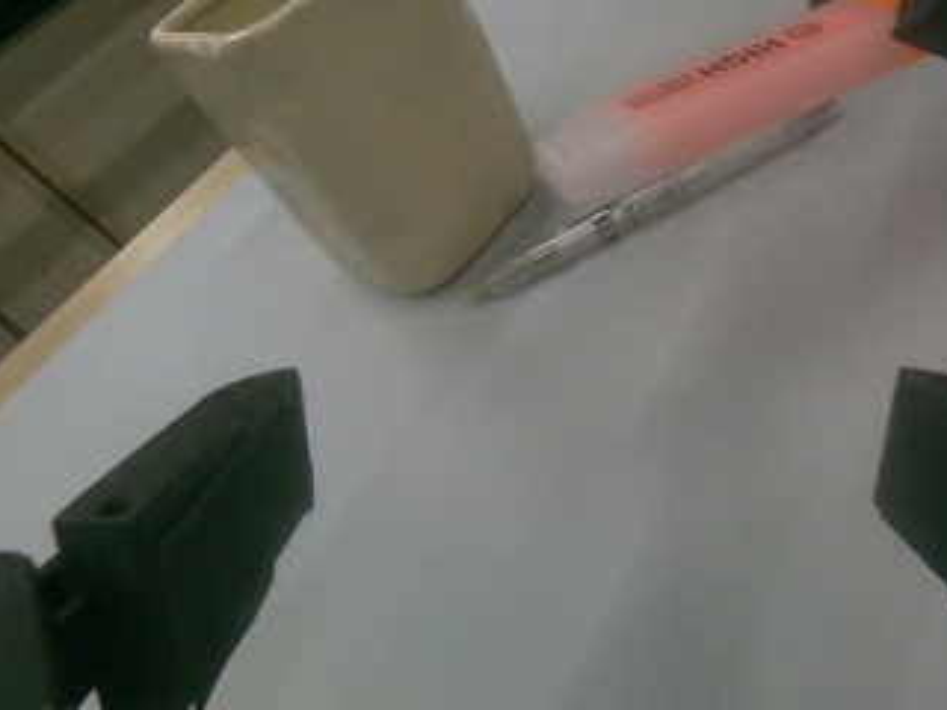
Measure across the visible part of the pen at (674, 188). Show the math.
Actual size ≈ 14.7 cm
Edge pixels: (466, 295), (835, 107)
Size in the image = √((835 − 466)² + (295 − 107)²) = 414 px
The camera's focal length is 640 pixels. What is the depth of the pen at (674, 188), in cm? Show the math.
Distance = focal length × actual size ÷ size in the image = 640 × 14.7 ÷ 414 = 22.7 cm
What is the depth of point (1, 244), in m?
1.201
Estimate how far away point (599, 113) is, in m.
0.140
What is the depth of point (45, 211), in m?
1.245
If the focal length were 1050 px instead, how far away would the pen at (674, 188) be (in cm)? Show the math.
Distance = focal length × actual size ÷ size in the image = 1050 × 14.7 ÷ 414 = 37.3 cm
